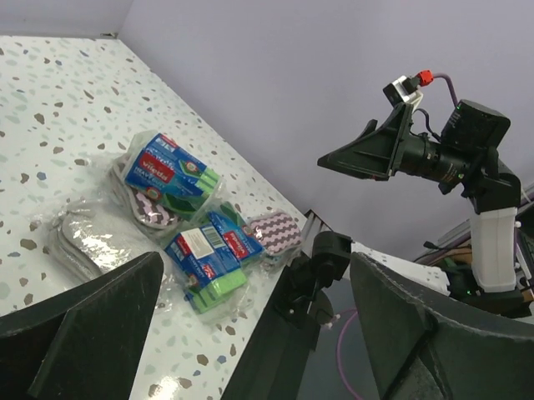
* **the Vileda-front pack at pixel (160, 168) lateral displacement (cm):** 15.1 left
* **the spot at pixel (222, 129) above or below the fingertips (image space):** above
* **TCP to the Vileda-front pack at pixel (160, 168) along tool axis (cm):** 27.0
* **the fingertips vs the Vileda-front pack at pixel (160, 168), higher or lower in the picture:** lower
